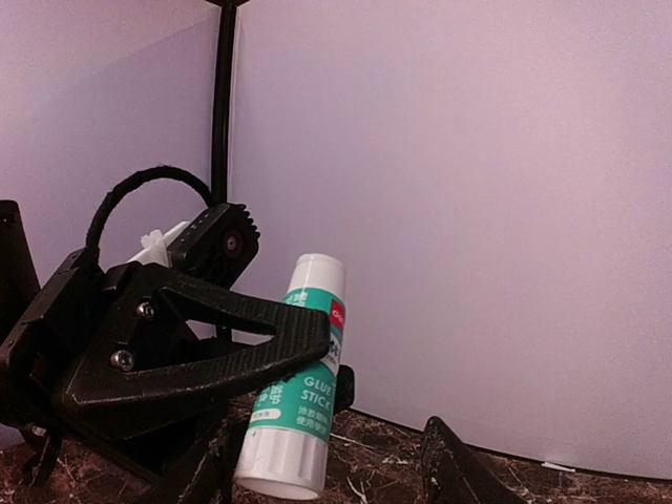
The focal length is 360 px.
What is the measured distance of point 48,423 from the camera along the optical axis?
0.348 ft

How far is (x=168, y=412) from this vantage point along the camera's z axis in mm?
89

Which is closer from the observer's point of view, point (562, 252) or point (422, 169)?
point (562, 252)

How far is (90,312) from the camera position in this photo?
0.110 metres

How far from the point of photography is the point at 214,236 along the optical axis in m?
0.184

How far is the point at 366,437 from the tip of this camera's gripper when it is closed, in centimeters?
57.9

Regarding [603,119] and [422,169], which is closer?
[603,119]

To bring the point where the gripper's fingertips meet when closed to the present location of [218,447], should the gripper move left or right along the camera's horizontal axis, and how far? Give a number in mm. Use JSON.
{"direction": "left", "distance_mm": 27}

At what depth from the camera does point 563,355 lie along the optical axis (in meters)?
0.472

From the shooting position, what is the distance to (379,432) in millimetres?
609

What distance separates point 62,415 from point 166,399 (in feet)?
0.144

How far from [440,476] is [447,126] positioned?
56.6cm

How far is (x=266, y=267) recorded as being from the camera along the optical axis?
0.812 meters

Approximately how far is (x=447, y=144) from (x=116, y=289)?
0.548 meters

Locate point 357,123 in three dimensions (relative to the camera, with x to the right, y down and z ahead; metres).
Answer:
(0.057, -0.239, 0.636)

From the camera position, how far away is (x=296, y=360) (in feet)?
0.309

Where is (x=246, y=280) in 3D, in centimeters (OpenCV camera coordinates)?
(-19.5, 6.8, 86.0)

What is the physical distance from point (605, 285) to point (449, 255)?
0.263 m

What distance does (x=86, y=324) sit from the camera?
0.107 metres

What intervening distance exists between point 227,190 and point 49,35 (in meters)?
0.559

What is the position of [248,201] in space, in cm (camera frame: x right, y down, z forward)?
(-18.4, -12.2, 82.9)

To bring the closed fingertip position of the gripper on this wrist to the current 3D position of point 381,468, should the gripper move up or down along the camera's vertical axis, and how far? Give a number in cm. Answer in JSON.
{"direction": "down", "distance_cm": 29.8}

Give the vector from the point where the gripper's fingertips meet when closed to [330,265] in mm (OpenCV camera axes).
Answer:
(1, -47, 41)

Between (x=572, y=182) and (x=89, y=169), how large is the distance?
33.11 inches

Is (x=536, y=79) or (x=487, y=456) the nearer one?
(x=536, y=79)

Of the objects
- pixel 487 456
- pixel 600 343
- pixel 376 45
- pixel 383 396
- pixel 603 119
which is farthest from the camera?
pixel 383 396

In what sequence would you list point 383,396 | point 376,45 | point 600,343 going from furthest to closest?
point 383,396, point 376,45, point 600,343
